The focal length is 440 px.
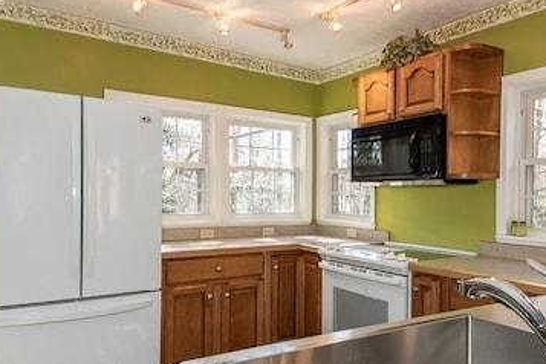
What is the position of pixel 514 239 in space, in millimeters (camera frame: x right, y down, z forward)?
(1499, 357, 2653)

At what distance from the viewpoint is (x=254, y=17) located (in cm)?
308

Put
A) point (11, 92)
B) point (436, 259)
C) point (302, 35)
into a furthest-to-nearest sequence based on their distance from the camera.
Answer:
1. point (302, 35)
2. point (436, 259)
3. point (11, 92)

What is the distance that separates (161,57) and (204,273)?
170 cm

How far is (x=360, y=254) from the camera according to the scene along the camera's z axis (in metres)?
2.87

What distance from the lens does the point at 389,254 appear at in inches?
110

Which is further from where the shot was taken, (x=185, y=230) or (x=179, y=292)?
(x=185, y=230)

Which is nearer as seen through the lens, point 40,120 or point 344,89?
point 40,120

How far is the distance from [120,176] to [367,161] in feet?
5.67

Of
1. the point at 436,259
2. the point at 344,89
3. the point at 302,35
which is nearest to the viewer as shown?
the point at 436,259

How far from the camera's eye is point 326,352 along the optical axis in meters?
1.10

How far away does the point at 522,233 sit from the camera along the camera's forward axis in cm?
264

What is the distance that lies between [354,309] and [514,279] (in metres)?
1.12

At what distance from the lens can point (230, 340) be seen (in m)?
3.15

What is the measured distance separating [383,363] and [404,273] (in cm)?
143

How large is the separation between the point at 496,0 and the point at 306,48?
146cm

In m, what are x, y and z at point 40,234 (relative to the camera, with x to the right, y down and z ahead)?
(-1.16, 0.27, 2.29)

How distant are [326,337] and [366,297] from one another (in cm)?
173

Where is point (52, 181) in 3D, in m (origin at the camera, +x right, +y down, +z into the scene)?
(-1.11, 0.00, 2.32)

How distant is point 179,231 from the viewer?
3.57 metres

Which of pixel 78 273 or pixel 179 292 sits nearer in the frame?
pixel 78 273

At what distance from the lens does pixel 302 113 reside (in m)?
4.24

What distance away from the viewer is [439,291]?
235 centimetres
